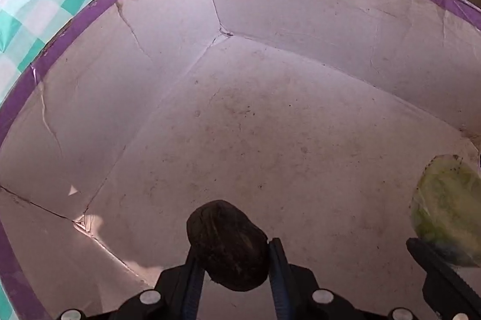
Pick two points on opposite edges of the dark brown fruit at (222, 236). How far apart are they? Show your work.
Real size ≈ 4.0 cm
Endpoints: (199, 207), (260, 284)
Size in the image = √((260 − 199)² + (284 − 207)²) = 98 px
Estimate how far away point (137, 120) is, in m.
0.217
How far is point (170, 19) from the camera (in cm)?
19.4
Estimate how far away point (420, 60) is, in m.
0.154
